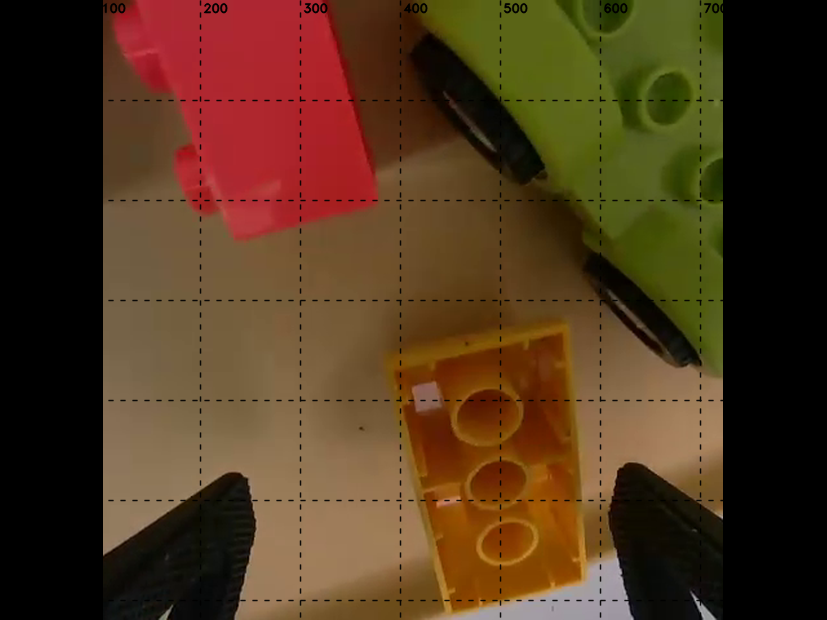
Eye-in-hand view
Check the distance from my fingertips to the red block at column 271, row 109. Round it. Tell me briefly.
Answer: About 0.07 metres.
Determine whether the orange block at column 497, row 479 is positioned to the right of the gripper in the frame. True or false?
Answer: true
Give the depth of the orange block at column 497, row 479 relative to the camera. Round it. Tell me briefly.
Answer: 0.10 metres or so.
